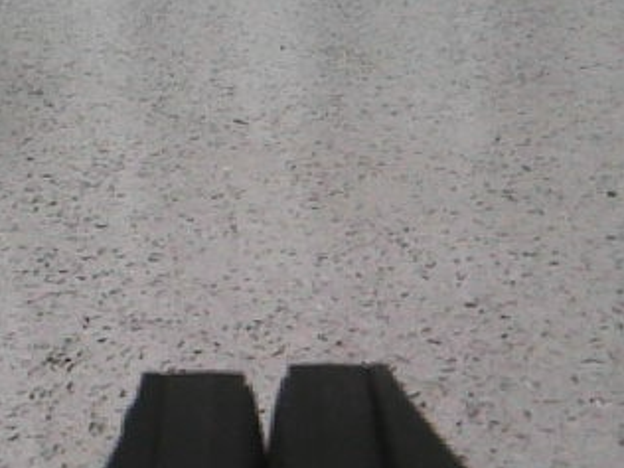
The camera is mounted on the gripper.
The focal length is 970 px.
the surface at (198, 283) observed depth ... 10in.
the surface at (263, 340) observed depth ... 10in.
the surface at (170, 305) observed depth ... 10in.
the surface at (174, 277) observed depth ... 10in.
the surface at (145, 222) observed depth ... 11in.
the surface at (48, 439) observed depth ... 8in.
